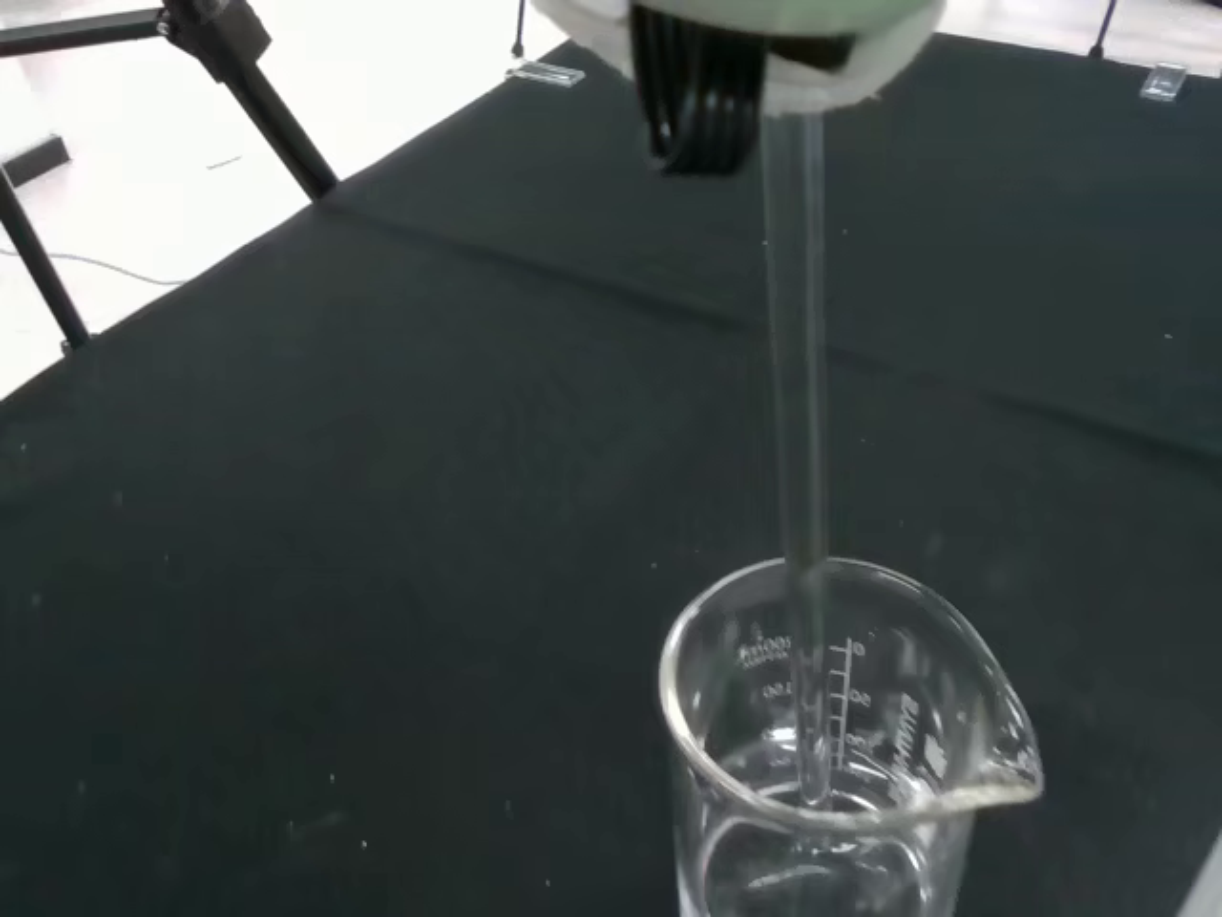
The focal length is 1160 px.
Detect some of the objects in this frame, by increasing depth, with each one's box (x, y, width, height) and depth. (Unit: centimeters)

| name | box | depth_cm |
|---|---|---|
| clear glass beaker | [659, 558, 384, 359] | 26.7 |
| black tripod | [0, 0, 338, 350] | 59.0 |

